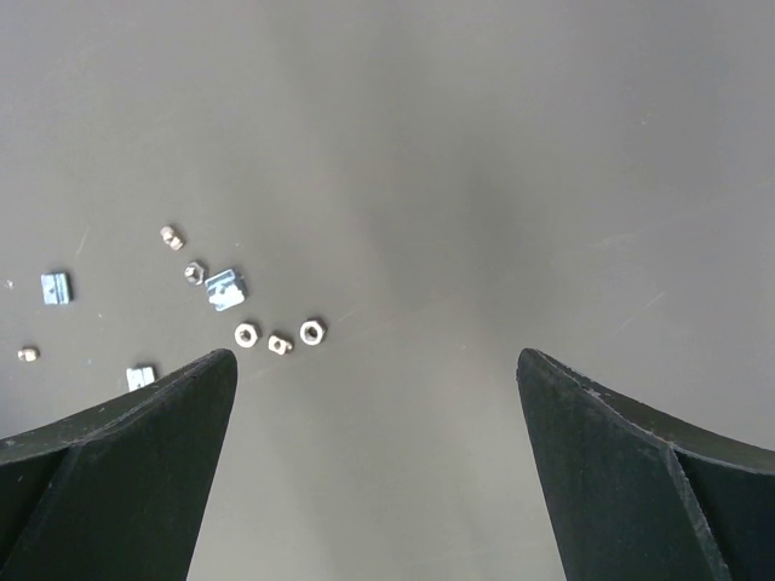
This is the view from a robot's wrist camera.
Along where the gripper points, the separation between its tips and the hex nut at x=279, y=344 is 7 centimeters.
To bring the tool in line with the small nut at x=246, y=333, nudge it left.
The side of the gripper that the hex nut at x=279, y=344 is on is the left.
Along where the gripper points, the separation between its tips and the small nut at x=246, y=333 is 8 centimeters.
